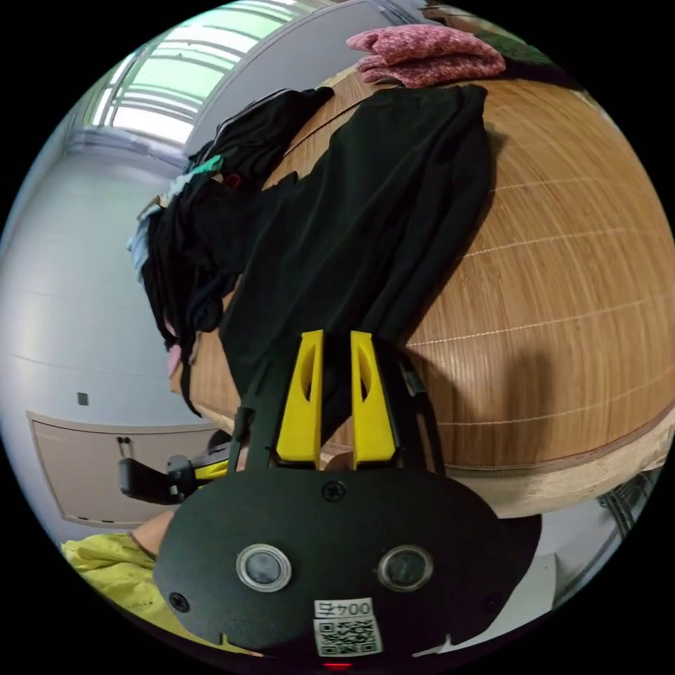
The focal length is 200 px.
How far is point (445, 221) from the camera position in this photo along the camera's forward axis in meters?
0.14

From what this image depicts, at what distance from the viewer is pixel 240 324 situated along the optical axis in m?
0.31

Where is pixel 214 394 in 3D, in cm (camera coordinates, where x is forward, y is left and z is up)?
(43.9, 31.3, -13.1)

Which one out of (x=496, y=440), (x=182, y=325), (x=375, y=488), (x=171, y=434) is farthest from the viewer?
(x=171, y=434)

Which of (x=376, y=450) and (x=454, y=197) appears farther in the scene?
(x=454, y=197)

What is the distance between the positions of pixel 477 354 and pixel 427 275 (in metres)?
0.07

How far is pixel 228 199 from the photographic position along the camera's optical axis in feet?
1.24

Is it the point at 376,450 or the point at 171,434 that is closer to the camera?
the point at 376,450

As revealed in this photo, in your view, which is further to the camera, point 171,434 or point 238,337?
point 171,434

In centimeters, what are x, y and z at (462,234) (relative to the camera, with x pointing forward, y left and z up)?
(13.1, -10.6, 9.2)

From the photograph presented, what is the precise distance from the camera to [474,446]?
117 millimetres

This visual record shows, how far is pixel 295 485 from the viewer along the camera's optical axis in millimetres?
46

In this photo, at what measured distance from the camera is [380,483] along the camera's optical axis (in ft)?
0.15

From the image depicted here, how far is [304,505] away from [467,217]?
21.2 cm

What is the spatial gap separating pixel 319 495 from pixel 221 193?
63.1 cm

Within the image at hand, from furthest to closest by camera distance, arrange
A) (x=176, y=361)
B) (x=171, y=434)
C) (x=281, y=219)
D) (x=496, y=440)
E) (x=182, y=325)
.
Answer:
(x=171, y=434) → (x=176, y=361) → (x=182, y=325) → (x=281, y=219) → (x=496, y=440)

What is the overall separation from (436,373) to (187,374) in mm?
898

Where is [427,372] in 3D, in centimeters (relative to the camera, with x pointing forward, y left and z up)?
(15.1, -7.6, -2.4)

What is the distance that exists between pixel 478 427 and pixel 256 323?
0.31m

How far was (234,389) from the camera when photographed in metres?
0.36

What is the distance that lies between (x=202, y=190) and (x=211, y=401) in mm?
577

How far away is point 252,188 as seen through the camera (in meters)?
0.46

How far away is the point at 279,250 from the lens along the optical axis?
27.3 centimetres
